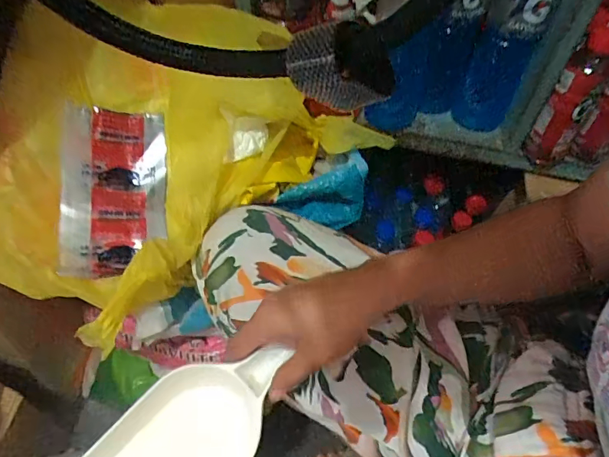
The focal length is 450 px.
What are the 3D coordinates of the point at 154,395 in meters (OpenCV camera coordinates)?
(-0.115, 0.128, 0.346)

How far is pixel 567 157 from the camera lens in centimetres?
52.8

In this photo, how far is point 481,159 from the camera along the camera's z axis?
56.2 cm

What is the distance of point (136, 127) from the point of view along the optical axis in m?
0.493

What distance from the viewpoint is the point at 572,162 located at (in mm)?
533

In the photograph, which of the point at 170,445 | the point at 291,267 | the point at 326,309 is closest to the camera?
the point at 326,309

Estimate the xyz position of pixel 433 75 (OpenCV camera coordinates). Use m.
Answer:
(0.152, -0.181, 0.536)

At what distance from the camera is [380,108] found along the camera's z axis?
559 millimetres

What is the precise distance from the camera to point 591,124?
494 millimetres

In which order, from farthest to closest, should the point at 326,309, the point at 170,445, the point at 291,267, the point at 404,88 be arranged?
the point at 404,88 → the point at 291,267 → the point at 170,445 → the point at 326,309

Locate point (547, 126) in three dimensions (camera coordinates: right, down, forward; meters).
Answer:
(0.269, -0.113, 0.502)

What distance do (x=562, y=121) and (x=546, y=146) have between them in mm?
33

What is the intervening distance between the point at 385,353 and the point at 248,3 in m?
0.435

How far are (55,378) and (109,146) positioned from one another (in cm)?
40.0

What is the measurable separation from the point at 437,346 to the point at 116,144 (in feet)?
1.253

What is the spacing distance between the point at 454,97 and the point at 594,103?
14.7cm

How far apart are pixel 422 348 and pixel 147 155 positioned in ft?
1.116

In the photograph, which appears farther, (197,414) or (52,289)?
(52,289)

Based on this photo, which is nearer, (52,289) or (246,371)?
(246,371)

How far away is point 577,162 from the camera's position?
1.747 feet

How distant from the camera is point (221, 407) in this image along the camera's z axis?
0.357 metres

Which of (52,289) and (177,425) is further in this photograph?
(52,289)

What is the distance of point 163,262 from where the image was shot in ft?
1.265
